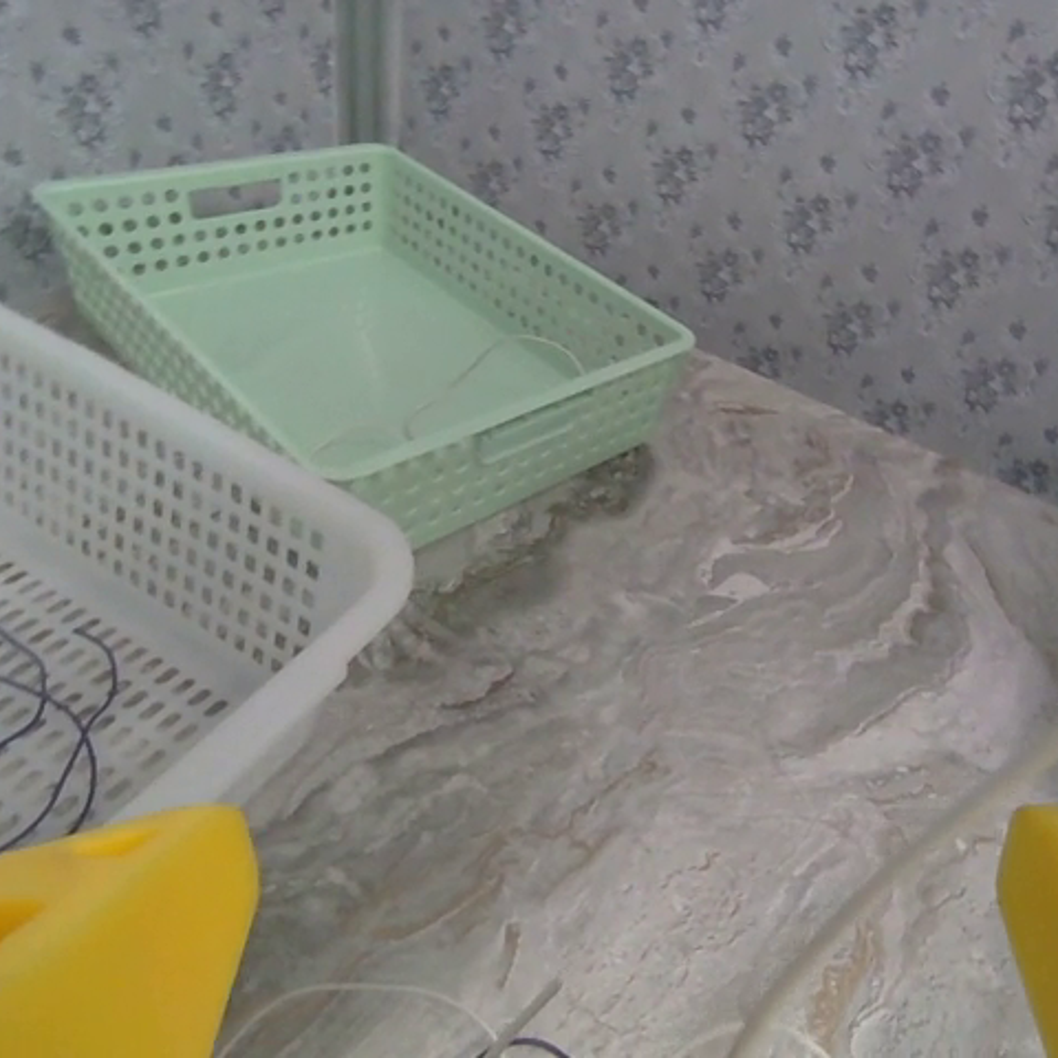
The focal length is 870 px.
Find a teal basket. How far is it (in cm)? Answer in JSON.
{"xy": [333, 303], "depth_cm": 63.0}
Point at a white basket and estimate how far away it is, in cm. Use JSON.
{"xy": [76, 505], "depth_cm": 38.7}
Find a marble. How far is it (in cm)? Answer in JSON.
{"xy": [662, 704], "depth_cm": 41.5}
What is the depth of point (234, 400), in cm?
39.9
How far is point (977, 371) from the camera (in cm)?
65.9
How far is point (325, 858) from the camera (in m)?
0.33
